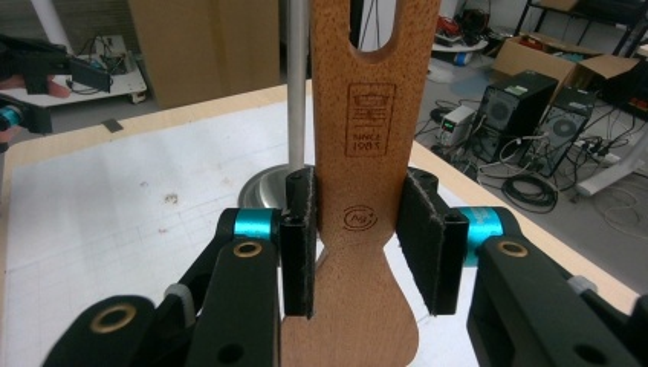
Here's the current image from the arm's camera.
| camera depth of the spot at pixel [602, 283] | 37 cm |
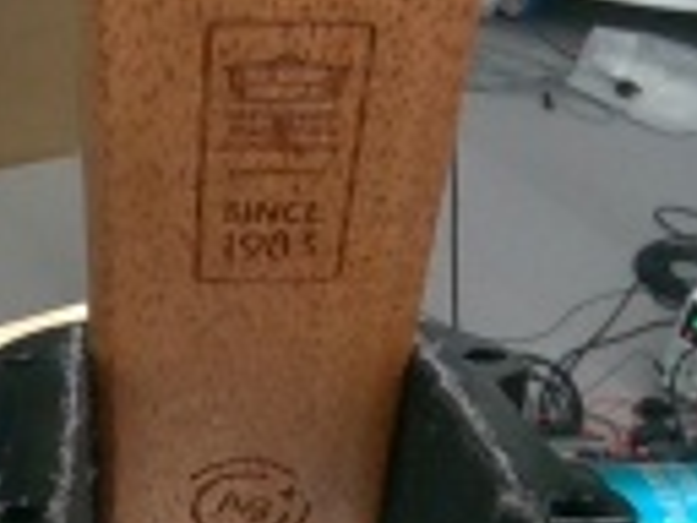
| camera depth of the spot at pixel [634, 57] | 274 cm |
